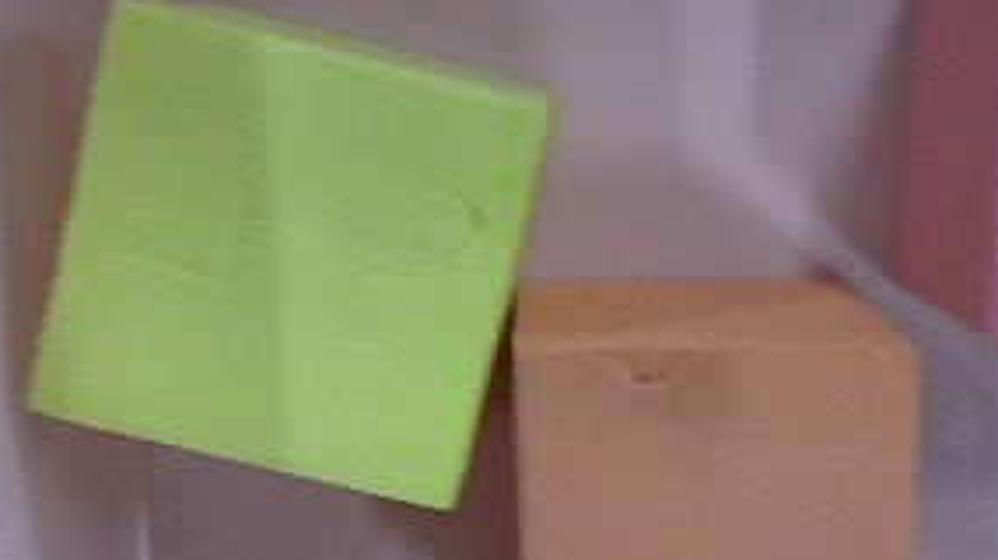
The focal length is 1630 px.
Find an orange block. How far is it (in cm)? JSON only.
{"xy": [719, 432], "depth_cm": 24.1}
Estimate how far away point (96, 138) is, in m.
0.23
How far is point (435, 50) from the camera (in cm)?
29.2
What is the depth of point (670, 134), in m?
0.30
